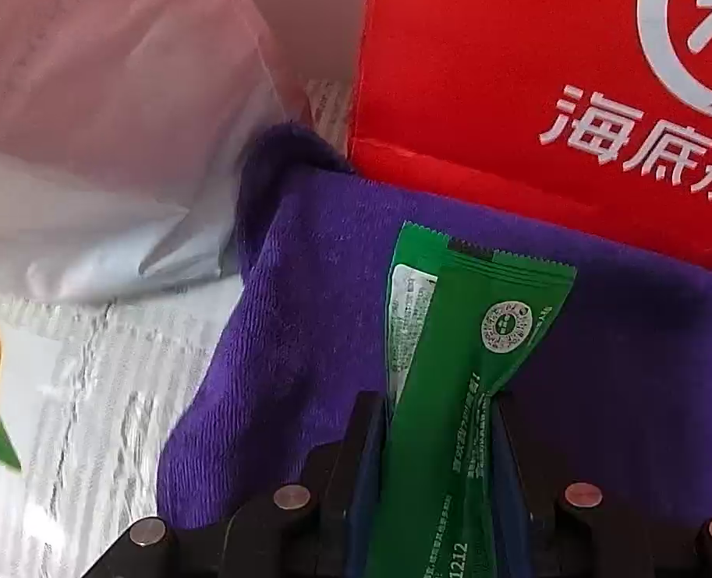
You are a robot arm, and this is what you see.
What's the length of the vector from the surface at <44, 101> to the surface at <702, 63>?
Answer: 18.1 centimeters
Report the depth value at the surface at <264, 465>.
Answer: 14.1 centimeters
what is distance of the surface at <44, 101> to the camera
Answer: 9.0 centimeters
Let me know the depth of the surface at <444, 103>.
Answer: 15.1 centimeters
